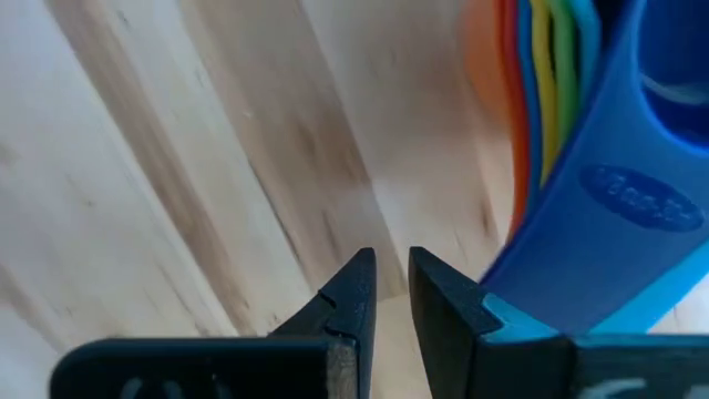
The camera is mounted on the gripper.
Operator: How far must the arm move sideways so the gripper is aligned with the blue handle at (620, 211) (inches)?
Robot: right by 1.9
